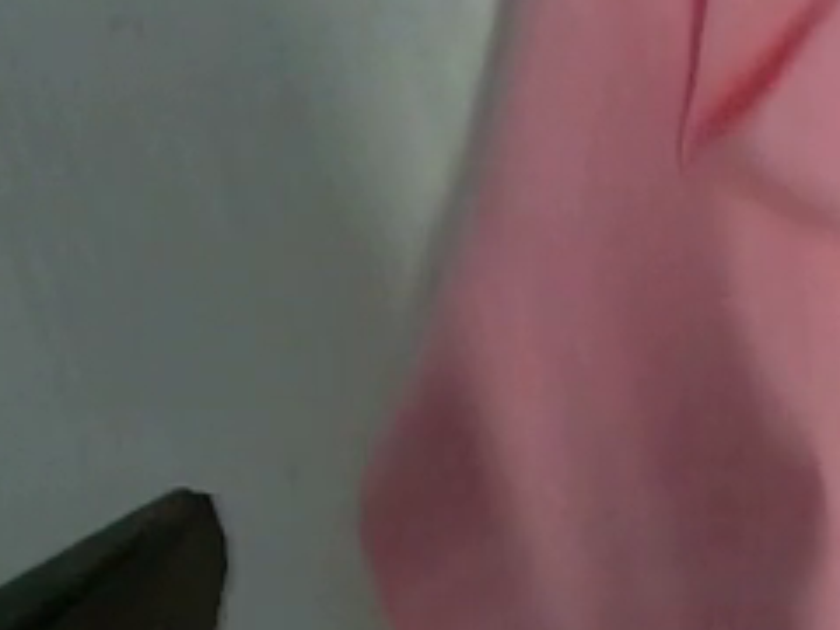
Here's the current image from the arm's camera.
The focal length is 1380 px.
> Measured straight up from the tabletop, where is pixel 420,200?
0.0 centimeters
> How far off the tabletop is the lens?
15.4 centimeters
